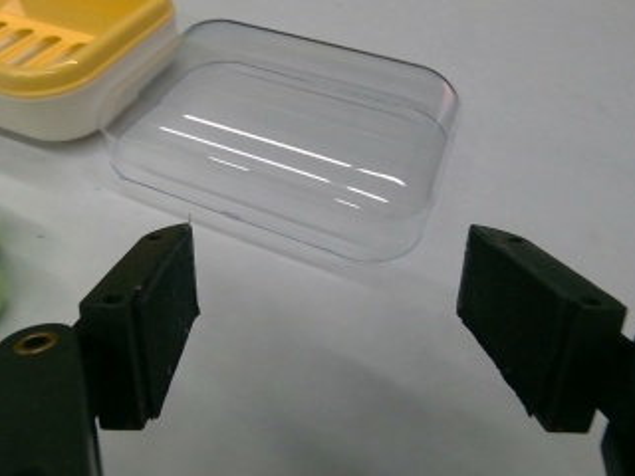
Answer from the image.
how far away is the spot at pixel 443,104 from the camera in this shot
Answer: 21.0 cm.
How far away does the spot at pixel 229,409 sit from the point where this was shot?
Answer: 11.6 cm.
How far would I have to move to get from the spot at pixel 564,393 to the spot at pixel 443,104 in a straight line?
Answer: 16.5 cm.
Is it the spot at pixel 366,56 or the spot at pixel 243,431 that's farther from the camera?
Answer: The spot at pixel 366,56.
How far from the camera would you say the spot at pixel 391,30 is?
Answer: 25.4 cm.
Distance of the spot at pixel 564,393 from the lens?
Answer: 7.2 cm.
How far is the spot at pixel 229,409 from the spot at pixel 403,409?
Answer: 4.8 cm.
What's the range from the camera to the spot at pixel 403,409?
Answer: 12.1 cm.
